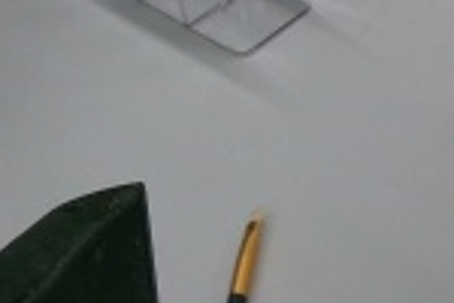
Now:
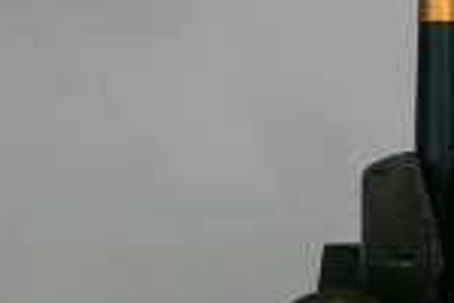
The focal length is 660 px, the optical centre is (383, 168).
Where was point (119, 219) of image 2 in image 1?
out of view
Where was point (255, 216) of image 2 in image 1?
hidden
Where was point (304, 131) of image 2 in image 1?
hidden
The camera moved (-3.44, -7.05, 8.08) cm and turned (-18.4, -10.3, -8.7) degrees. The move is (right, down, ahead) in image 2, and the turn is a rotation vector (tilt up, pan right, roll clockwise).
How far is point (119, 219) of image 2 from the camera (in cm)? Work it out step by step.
Same point in image 1: out of view, so can't triangulate
Depth by eye: about 19.5 cm
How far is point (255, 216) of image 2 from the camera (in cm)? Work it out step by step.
Same point in image 1: hidden, so can't triangulate
Depth by eye: about 19.3 cm
